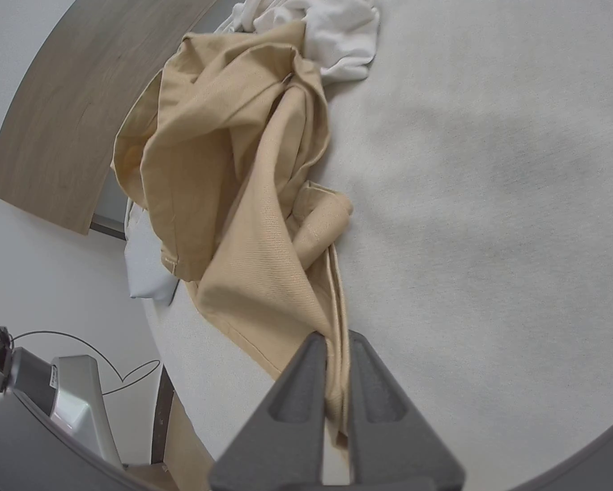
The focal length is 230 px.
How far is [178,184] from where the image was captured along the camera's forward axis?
0.120m

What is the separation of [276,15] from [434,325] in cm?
27.4

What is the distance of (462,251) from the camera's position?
8.4cm

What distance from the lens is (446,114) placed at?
0.096m

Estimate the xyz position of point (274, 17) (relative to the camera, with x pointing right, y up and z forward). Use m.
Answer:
(-0.038, 0.216, 0.159)

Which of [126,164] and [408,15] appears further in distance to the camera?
[126,164]

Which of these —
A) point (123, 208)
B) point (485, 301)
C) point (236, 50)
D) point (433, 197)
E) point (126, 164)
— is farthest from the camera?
point (123, 208)

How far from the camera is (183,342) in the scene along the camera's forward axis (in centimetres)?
21.9

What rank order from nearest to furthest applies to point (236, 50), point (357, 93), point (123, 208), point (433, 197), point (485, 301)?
1. point (485, 301)
2. point (433, 197)
3. point (236, 50)
4. point (357, 93)
5. point (123, 208)

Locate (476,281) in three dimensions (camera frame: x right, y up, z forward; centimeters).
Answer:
(6.8, -1.7, 7.9)

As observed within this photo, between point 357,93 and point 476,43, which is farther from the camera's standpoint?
point 357,93

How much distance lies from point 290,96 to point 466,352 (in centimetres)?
15.1

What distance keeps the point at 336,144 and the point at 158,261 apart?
0.750ft

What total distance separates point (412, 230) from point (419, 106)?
0.074m

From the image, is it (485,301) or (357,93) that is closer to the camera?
(485,301)

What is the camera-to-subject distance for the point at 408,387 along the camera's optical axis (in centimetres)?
8.7

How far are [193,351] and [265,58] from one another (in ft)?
0.792

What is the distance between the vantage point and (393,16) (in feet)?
0.425

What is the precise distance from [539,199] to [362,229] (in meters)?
0.084

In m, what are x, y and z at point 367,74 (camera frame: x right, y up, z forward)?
(0.042, 0.123, 0.136)

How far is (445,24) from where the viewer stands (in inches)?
3.87

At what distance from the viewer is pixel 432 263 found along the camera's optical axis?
0.092 metres

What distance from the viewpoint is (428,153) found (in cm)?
10.0
